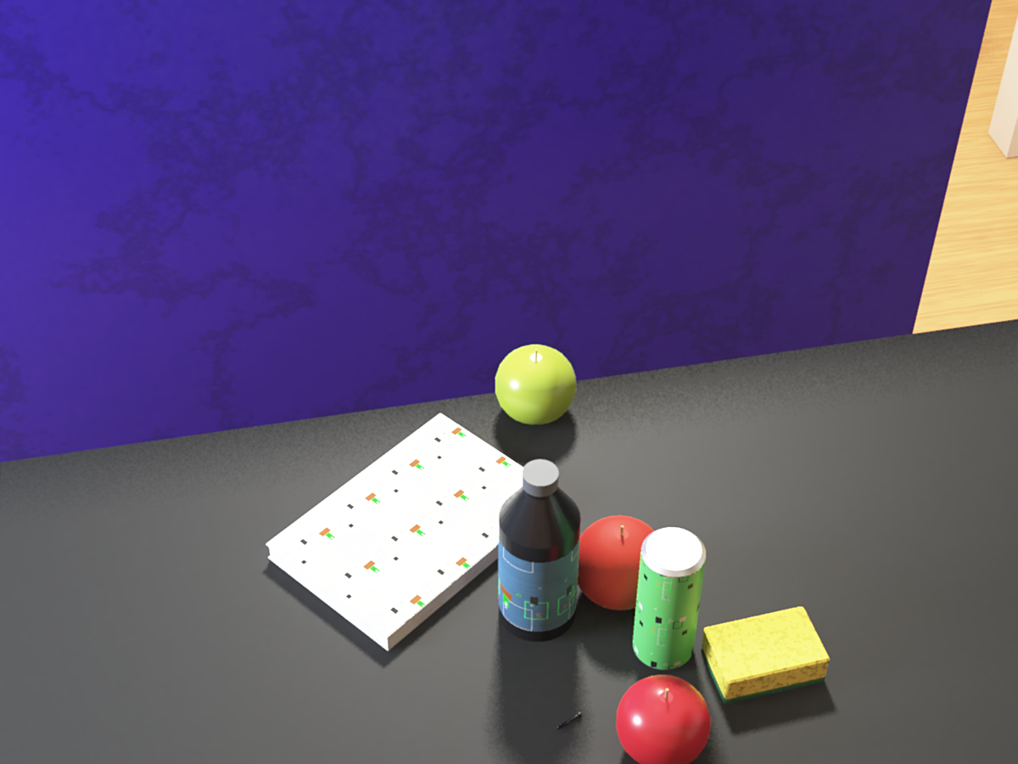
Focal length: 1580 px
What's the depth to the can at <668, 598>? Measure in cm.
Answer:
130 cm
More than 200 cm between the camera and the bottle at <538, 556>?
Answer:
nope
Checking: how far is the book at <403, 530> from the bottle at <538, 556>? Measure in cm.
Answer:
19 cm
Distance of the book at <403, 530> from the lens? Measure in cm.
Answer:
146 cm
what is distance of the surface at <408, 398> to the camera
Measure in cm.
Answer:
200 cm
